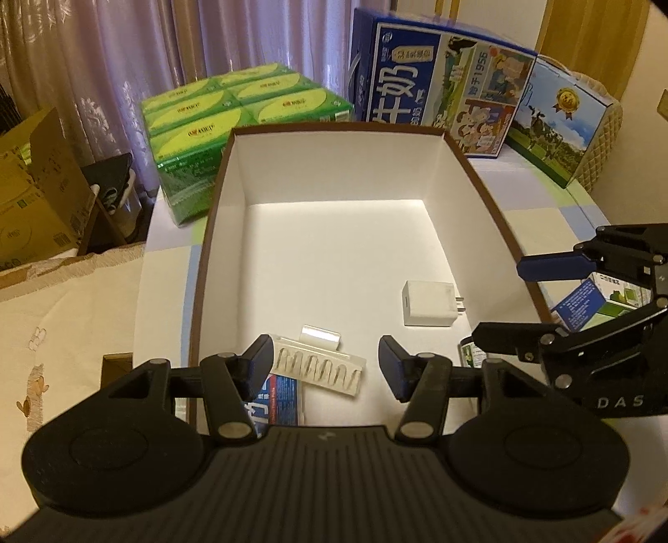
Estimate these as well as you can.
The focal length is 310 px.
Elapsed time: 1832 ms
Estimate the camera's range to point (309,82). 43.2 centimetres
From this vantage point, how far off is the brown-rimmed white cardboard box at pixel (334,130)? 32.1 centimetres
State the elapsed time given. 1832 ms
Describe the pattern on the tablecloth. Pastel checks
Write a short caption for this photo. A black gripper reaches over an open box holding a few small items on a table.
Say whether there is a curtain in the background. Yes, a light purple curtain hangs in the background.
